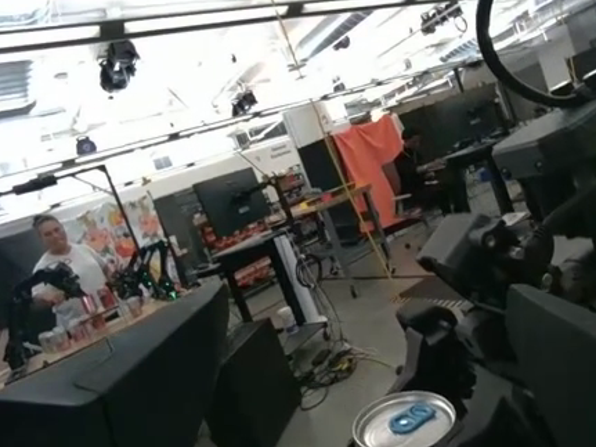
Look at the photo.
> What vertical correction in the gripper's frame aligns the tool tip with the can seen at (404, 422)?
down: 11.2 centimeters
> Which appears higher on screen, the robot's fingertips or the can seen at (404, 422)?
the robot's fingertips
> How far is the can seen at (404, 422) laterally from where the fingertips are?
right: 2.8 centimeters
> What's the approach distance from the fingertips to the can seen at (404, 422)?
7.7 centimeters
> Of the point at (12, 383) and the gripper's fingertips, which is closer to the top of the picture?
the gripper's fingertips
